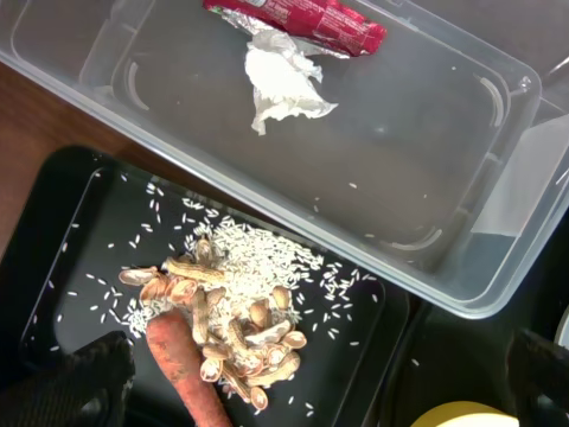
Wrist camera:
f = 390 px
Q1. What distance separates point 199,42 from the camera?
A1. ~31.5 cm.

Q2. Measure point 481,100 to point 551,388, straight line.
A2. ~26.4 cm.

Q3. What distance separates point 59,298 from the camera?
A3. ~31.9 cm.

